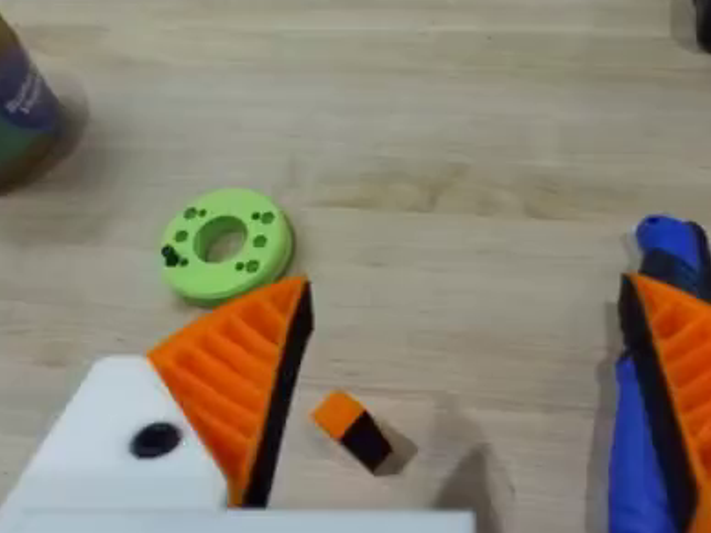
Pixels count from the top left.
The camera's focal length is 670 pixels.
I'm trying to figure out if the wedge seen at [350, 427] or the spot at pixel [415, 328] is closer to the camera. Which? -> wedge seen at [350, 427]
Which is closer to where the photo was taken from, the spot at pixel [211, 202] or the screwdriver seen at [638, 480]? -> screwdriver seen at [638, 480]
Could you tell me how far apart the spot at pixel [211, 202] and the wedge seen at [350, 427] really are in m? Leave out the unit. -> 0.215
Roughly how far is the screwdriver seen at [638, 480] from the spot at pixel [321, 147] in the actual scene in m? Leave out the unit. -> 0.331
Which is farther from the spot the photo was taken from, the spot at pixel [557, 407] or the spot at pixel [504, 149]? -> spot at pixel [504, 149]
